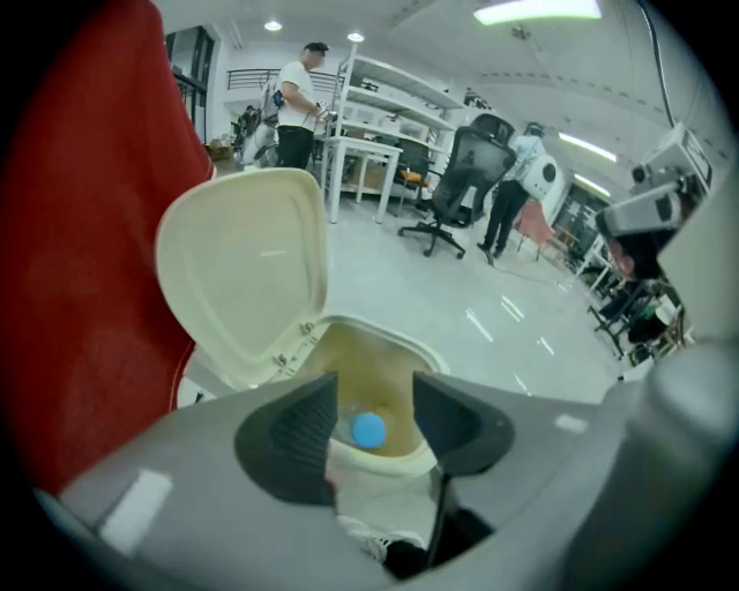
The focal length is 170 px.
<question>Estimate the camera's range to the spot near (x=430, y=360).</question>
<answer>0.28 m</answer>
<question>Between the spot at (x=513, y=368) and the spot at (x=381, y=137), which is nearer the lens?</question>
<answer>The spot at (x=513, y=368)</answer>
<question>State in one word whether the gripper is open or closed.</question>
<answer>Open</answer>
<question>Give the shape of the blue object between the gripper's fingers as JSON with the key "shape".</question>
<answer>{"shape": "round"}</answer>
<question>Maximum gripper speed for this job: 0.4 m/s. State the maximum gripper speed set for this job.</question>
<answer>The maximum gripper speed is 0.4 m/s.</answer>
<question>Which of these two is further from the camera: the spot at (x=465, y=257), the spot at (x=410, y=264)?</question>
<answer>The spot at (x=465, y=257)</answer>
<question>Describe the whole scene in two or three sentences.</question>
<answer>A gripper with dark fingers is held over an open cream-coloured container with its lid raised, and something blue is visible near the fingertips. Behind it is a bright indoor workspace with a shiny pale floor, white shelves, a white table and office chairs. A few people are standing in the background, and a large red surface fills the left side.</answer>
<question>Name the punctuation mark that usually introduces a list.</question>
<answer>A colon usually introduces a list.</answer>
